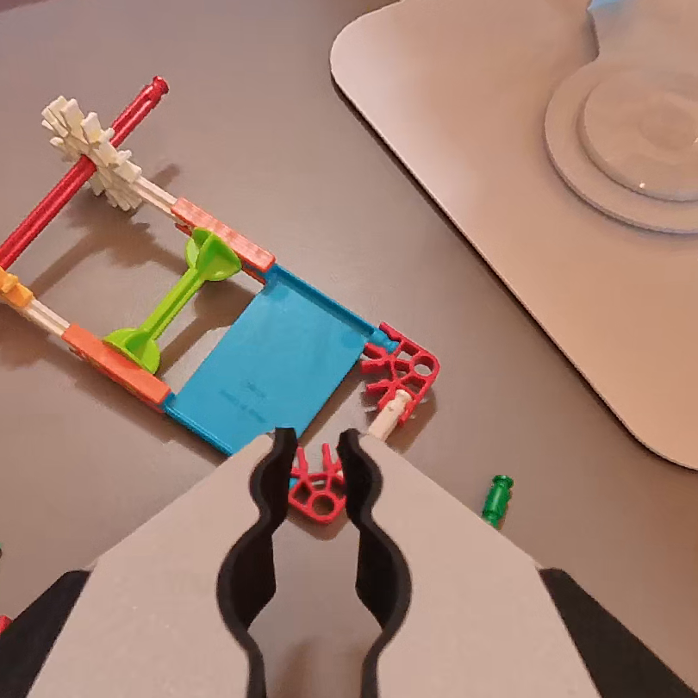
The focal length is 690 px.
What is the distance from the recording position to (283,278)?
0.756 feet

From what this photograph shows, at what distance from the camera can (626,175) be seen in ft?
0.868

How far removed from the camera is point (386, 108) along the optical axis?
289 millimetres

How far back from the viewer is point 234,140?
0.917ft

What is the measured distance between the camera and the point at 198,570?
89 mm

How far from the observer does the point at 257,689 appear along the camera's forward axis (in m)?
0.070

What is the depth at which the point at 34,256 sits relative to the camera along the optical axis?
0.245 m

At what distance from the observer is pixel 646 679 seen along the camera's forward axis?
0.074 meters
